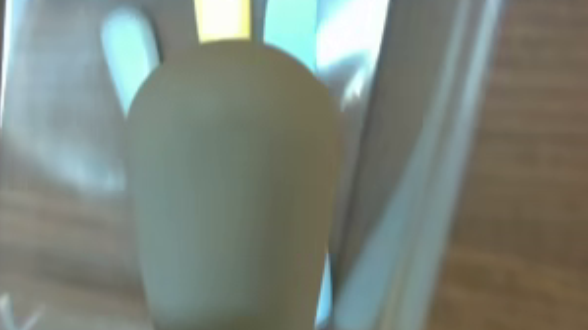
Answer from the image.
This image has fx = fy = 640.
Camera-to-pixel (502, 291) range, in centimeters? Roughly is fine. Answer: 29 cm
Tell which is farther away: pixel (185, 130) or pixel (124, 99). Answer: pixel (124, 99)
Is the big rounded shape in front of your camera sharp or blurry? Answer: Blurry
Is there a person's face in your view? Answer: No
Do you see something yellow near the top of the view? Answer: Yes
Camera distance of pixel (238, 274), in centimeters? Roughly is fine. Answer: 7 cm
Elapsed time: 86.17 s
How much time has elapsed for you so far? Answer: The elapsed time is 86.17 seconds.
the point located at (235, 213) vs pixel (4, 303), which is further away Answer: pixel (4, 303)
